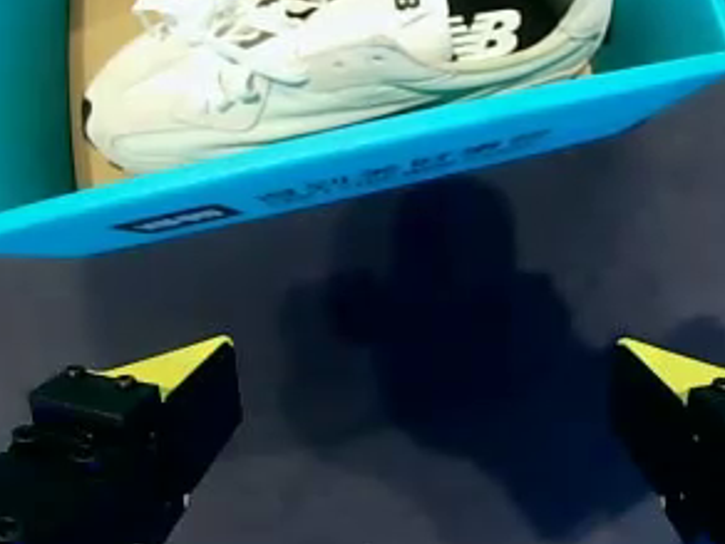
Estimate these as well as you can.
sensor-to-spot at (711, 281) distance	30.8 cm
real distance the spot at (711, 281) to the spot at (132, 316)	38.9 cm
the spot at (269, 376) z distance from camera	31.7 cm
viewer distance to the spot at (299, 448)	31.8 cm
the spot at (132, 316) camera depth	31.8 cm
